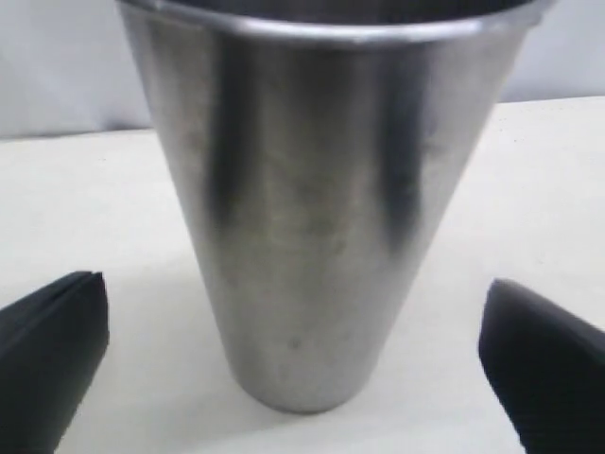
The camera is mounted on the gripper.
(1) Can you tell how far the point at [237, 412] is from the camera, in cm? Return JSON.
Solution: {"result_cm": 16.8}
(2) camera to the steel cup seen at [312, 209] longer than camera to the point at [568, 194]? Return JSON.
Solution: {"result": false}
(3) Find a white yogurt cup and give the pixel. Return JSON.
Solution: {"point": null}
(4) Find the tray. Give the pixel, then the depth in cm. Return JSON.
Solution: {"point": null, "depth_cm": null}
